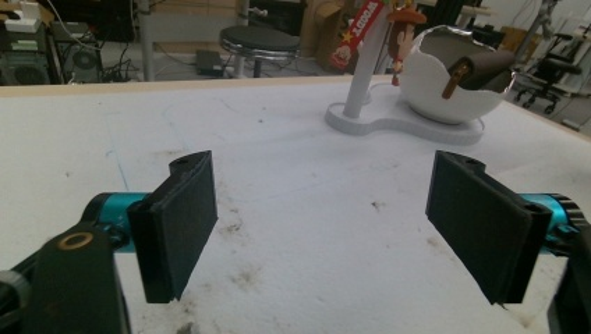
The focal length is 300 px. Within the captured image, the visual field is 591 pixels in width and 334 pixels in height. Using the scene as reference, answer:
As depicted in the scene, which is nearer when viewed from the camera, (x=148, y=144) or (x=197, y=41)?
(x=148, y=144)

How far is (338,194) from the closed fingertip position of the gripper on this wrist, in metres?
0.146

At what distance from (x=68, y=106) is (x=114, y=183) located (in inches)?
5.29

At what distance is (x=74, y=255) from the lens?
2.23 inches

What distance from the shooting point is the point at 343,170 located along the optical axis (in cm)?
28.7

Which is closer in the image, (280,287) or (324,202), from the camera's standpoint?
(280,287)

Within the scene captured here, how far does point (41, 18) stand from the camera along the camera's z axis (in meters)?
1.325

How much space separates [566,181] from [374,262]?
32.2 centimetres

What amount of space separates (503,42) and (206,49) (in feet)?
10.868

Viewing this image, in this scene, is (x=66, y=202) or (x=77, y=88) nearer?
(x=66, y=202)

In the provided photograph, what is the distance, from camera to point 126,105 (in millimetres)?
312

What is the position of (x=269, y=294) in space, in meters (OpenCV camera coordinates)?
(-0.015, 0.072, 0.170)

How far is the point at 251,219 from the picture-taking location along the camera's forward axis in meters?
0.214

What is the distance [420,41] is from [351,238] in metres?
0.291

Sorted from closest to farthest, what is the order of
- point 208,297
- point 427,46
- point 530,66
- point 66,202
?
point 208,297
point 66,202
point 427,46
point 530,66

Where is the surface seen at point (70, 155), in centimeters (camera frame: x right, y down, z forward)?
(-17.6, -0.9, 23.4)

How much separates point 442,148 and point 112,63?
1.994 meters

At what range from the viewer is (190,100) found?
34.6 cm

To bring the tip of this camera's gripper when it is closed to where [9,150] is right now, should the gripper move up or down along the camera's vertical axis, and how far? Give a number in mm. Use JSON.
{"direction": "up", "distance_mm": 20}

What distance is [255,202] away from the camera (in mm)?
229

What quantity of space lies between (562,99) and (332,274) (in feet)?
13.860

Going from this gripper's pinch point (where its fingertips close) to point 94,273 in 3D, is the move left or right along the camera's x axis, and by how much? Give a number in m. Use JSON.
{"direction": "left", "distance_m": 0.045}

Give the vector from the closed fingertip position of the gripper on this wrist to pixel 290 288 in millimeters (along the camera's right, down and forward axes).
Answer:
(-13, 63, 62)

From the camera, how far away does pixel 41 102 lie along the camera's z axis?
0.944 ft

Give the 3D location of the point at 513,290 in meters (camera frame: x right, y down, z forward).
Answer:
(0.052, 0.029, 0.071)

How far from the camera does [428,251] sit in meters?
0.222

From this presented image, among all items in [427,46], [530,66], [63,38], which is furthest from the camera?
[530,66]
